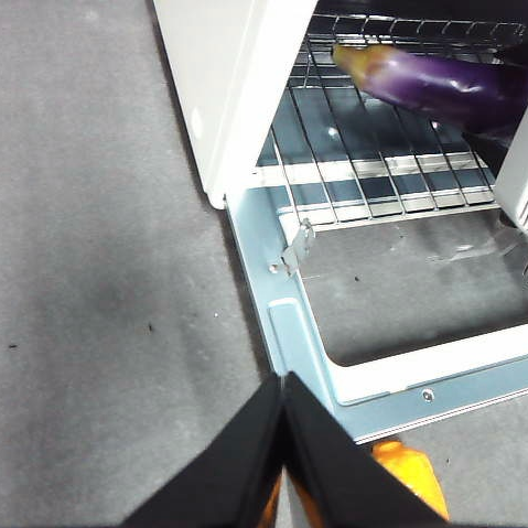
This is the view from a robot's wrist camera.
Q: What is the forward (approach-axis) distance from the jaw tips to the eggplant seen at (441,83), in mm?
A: About 178mm, forward only.
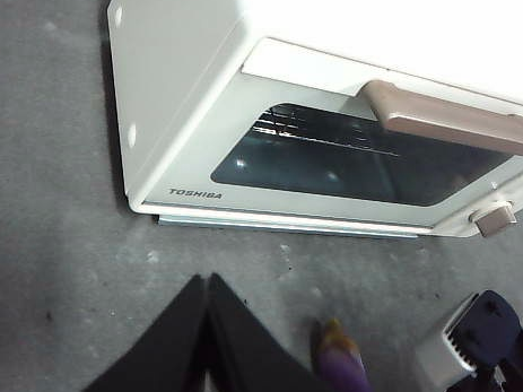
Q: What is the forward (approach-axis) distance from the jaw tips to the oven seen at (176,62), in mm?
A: About 202mm, forward only.
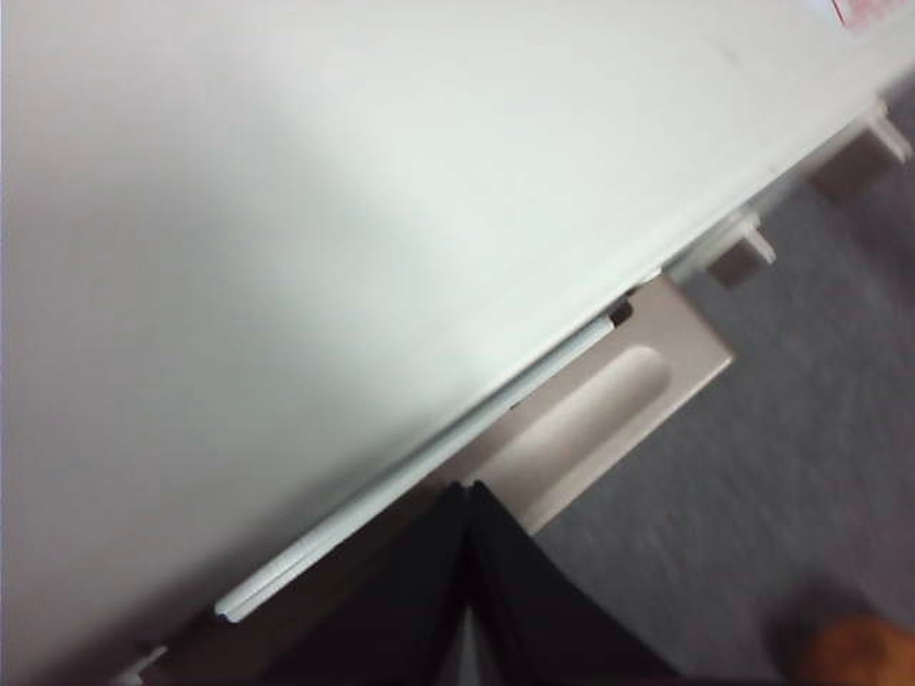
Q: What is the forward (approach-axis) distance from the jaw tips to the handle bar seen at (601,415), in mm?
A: About 15mm, forward only.
